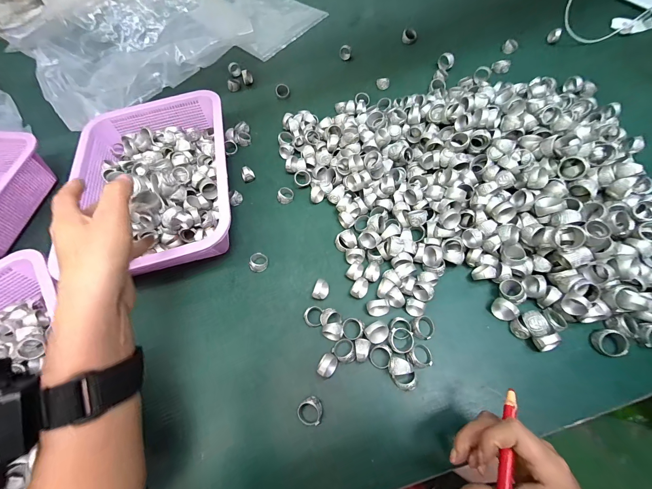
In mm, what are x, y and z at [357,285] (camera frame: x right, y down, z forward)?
(39, 51, 358)

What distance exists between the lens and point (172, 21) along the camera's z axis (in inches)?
27.11

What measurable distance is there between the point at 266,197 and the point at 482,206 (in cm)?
30.9

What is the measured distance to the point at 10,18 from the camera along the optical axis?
1.159m

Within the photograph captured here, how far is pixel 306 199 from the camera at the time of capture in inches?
17.56

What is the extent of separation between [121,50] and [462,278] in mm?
872

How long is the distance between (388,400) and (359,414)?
35 mm

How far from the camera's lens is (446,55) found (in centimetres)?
53.8

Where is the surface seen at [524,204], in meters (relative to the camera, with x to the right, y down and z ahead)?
(0.238, -0.048, 0.347)

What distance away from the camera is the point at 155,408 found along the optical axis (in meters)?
0.322

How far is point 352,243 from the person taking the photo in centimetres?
38.4

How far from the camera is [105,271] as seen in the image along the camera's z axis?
0.617 feet

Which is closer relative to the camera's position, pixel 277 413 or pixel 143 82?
pixel 277 413

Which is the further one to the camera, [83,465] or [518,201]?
[518,201]

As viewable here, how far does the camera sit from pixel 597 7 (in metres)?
0.597

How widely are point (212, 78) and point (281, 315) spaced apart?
53.2 centimetres

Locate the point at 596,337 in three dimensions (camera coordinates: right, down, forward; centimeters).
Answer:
(29.9, 10.3, 32.0)

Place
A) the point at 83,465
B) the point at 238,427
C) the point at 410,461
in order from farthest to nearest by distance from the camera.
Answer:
the point at 238,427 > the point at 410,461 > the point at 83,465

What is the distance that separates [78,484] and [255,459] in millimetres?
186

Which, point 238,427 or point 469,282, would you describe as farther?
point 469,282

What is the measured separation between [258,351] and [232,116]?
44.1cm

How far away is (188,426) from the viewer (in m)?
0.317

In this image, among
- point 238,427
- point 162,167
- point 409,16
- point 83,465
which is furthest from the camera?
point 409,16
